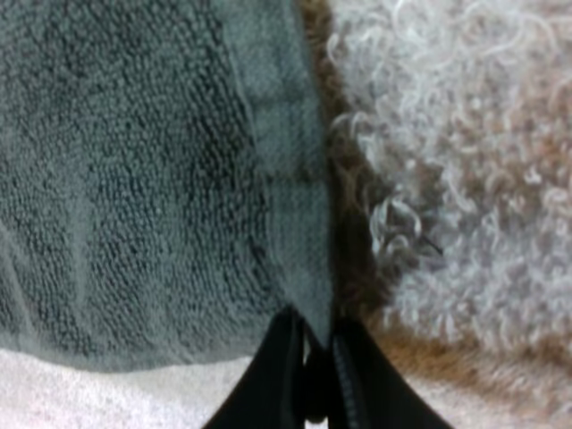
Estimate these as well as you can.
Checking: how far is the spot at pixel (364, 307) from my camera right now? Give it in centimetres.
11.2
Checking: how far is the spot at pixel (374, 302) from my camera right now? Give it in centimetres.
10.9
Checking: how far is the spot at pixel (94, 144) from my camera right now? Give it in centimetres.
13.3
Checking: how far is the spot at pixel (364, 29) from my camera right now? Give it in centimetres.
8.7
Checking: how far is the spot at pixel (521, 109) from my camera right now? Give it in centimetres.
8.1
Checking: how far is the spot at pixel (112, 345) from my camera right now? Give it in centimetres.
16.1
